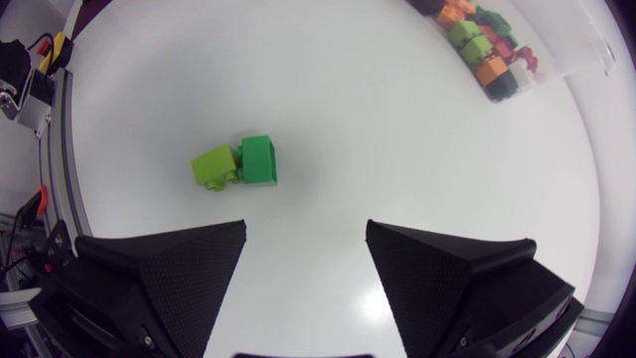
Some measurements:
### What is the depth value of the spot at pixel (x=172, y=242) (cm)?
approx. 5.5 cm

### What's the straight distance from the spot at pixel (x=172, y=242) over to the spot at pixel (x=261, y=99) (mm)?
approx. 157 mm

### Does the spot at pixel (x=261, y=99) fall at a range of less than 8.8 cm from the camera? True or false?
false

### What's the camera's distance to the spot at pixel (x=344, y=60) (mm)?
approx. 197 mm

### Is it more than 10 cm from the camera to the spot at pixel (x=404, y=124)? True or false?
true

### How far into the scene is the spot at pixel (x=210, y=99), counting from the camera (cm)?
approx. 18.9 cm

